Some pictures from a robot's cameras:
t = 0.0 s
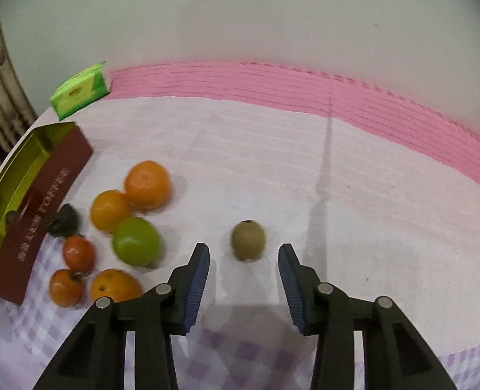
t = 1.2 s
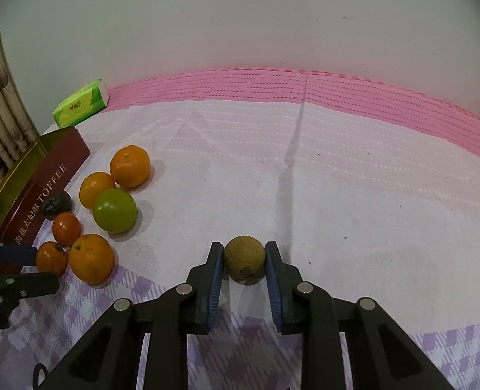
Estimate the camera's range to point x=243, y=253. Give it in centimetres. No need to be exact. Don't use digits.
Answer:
Eleven centimetres.
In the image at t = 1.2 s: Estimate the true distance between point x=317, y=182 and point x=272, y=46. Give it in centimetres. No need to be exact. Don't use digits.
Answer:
Thirty-one centimetres.
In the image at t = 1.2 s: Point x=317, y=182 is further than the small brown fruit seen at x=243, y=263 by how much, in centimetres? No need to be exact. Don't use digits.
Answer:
Five centimetres.
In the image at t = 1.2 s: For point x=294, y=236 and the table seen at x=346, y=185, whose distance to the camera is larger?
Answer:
The table seen at x=346, y=185.
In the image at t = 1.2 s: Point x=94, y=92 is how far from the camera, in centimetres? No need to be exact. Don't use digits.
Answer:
Thirty-three centimetres.
